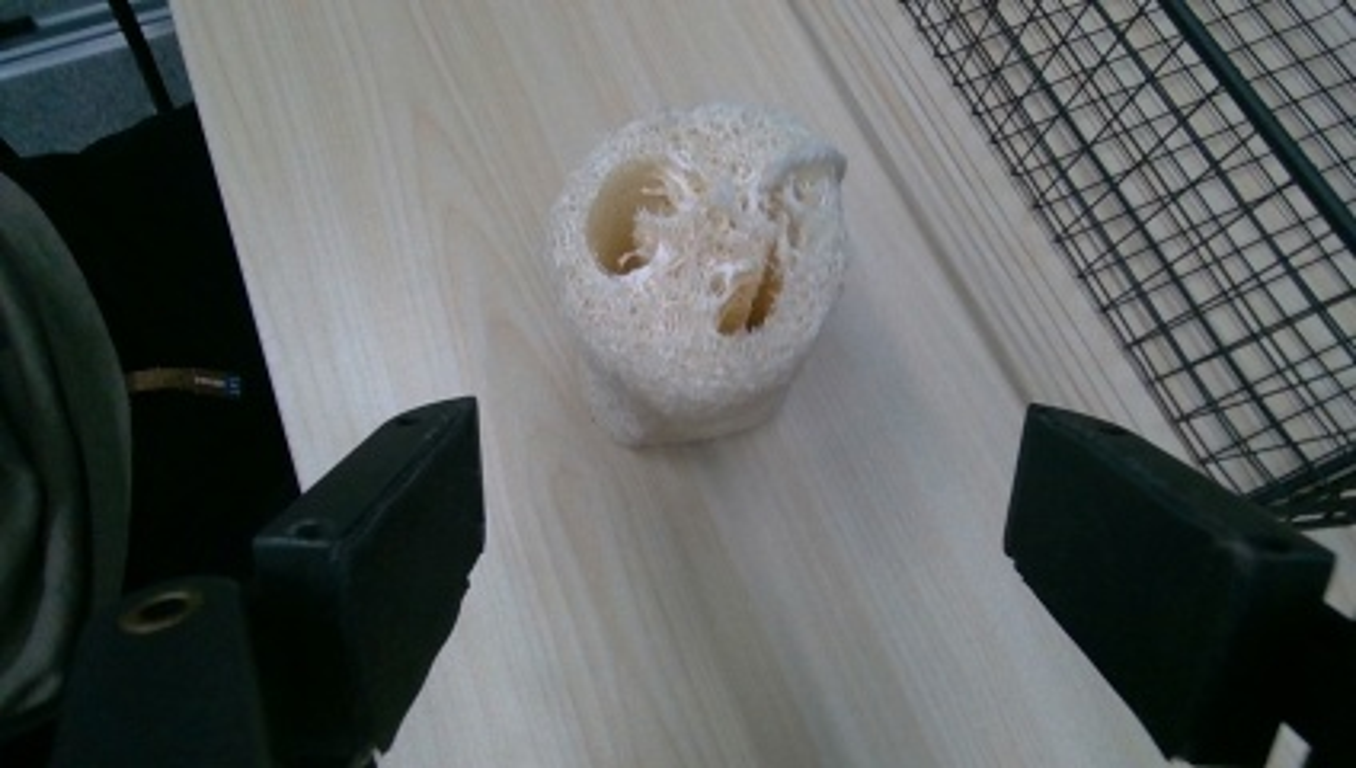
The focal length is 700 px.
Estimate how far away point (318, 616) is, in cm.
6.4
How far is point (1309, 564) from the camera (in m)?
0.062
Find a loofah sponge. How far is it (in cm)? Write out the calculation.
Location: (698, 235)
Edge pixels: (558, 280), (843, 268)
Apparent span = sqrt((843 - 558)^2 + (280 - 268)^2) = 285 px
True span ≈ 5.6 cm
Distance = focal length * true span / apparent span = 700 * 5.6 / 285 = 13.8 cm
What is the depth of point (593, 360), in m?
0.145
